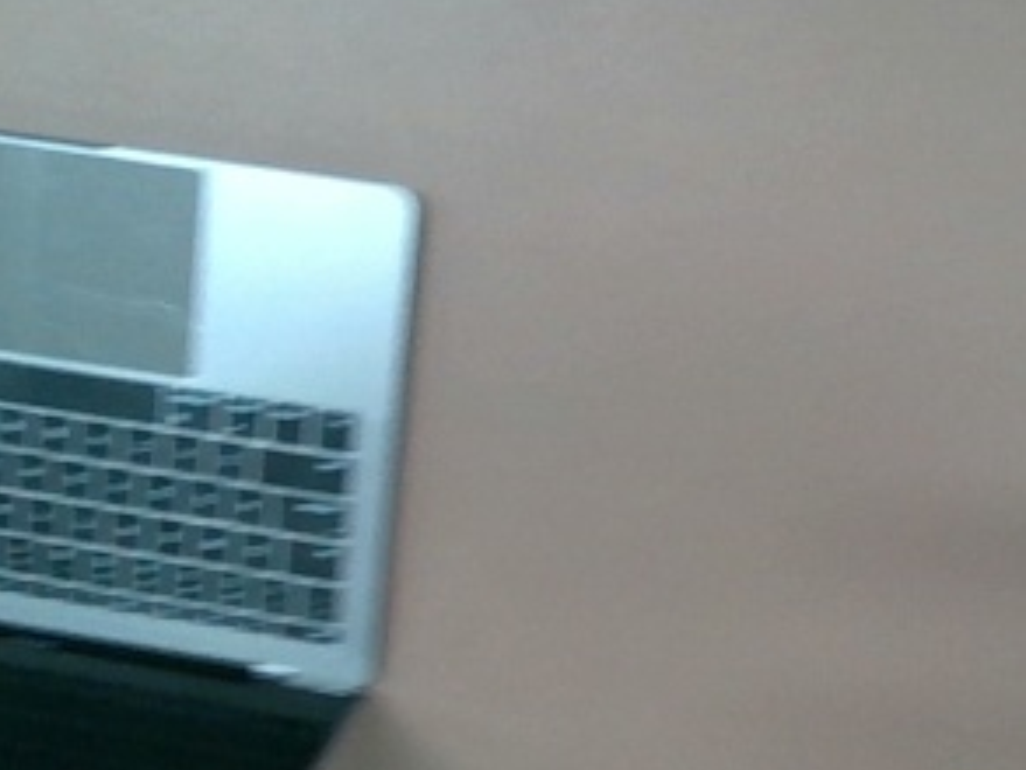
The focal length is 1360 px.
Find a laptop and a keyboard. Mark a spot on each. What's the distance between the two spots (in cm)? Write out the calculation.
Laptop: at (50, 404), depth ≈ 56.0 cm
Keyboard: at (113, 491), depth ≈ 56.6 cm
Difference across the image ≈ 4.3 cm
Depth difference = 56.6 − 56.0 = 0.6 cm
Total distance = √(difference across the image² + depth difference²) = √(4.3² + 0.6²) = 4.3 cm
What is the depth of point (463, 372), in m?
0.551
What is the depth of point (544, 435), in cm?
55.4
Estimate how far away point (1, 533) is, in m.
0.574
